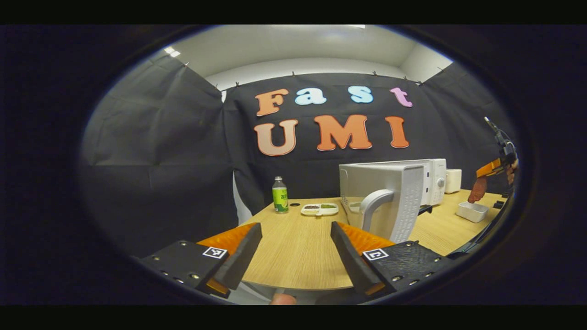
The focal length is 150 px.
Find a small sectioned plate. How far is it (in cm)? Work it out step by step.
Position in the image: (324, 209)
Edge pixels: (300, 211), (338, 208)
Apparent span = sqrt((338 - 300)^2 + (211 - 208)^2) = 38 px
Real span ≈ 17.5 cm
Depth = focal length * real span / apparent span = 150 * 17.5 / 38 = 69.1 cm
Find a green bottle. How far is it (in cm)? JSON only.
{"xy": [280, 190], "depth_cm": 62.7}
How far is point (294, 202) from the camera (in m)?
0.89
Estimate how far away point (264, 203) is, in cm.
115.7
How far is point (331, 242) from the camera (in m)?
0.34
